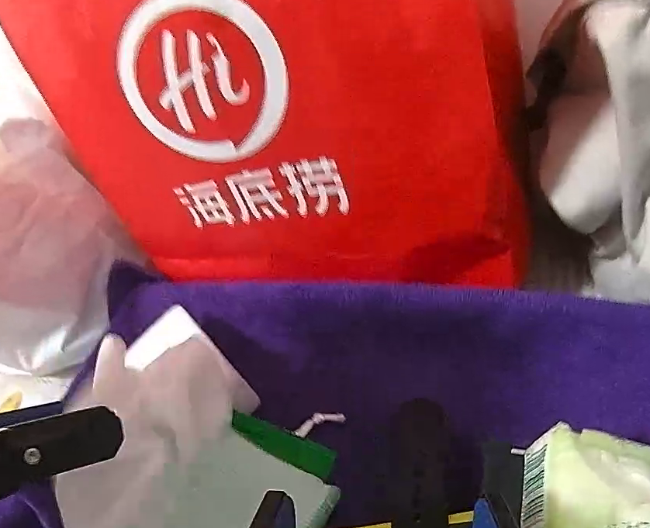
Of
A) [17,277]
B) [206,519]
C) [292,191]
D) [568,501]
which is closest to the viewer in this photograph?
[568,501]

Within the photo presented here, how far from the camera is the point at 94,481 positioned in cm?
16.0

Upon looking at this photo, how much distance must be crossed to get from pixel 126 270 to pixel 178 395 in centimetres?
16.2

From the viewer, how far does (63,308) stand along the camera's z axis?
0.989 feet

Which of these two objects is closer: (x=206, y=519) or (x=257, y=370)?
(x=206, y=519)

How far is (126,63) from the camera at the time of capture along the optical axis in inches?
7.77

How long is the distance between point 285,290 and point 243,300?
0.091 feet

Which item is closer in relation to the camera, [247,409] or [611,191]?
[611,191]

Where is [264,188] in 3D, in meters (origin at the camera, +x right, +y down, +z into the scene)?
(-0.028, -0.036, 0.223)

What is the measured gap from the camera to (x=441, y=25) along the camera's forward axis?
149 millimetres

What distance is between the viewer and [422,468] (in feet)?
0.545

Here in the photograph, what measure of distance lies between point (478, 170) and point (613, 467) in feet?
0.398

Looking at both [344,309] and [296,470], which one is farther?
[344,309]

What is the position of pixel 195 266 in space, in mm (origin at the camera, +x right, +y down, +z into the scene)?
(-80, -1, 287)

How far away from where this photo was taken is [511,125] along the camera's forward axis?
0.616 ft

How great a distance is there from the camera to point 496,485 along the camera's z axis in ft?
0.466

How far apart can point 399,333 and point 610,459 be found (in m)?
0.125

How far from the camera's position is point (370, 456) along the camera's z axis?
0.648 ft

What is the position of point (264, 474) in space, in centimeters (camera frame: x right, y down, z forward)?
(-2.7, 8.6, 18.4)

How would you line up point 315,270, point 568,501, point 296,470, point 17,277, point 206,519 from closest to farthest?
point 568,501
point 206,519
point 296,470
point 315,270
point 17,277

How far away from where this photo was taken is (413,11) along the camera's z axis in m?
0.149

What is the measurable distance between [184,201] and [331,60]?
0.117m

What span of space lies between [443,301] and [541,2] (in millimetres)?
180
